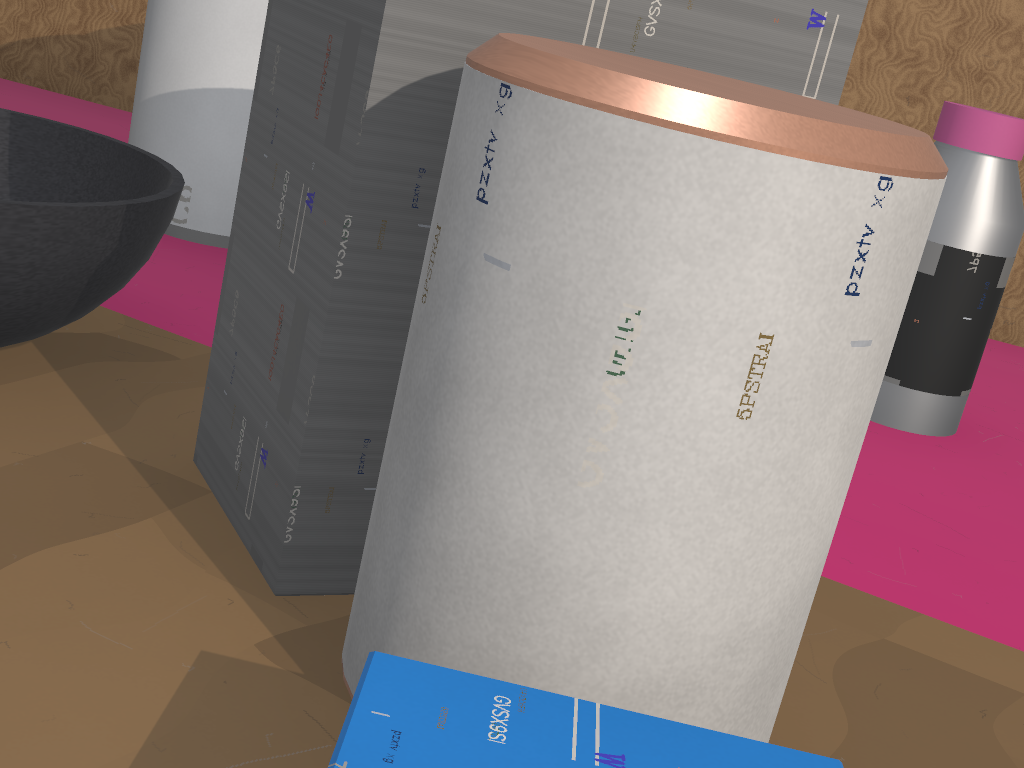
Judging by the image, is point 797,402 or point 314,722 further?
point 314,722

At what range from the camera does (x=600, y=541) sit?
18.9 cm

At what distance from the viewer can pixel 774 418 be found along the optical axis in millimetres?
187

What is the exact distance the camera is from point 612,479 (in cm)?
18.6

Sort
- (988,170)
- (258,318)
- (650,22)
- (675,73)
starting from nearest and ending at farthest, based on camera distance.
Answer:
(675,73) < (650,22) < (258,318) < (988,170)

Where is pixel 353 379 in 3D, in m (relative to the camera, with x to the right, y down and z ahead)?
(-0.029, -0.001, 0.246)

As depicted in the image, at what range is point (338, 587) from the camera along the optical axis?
0.261 m

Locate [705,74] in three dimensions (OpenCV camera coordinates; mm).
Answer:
(32, -52, 229)

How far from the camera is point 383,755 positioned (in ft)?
0.533

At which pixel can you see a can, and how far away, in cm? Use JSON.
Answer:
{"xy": [637, 380], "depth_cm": 18.2}

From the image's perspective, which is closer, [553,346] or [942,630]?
[553,346]

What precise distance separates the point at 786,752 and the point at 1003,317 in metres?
0.532

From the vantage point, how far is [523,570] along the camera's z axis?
0.633 ft

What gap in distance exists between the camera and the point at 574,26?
24.1cm

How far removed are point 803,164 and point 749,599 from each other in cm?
6.3

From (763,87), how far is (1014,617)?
0.165 metres

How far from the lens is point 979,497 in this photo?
0.417 meters

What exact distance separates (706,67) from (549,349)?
0.310 feet
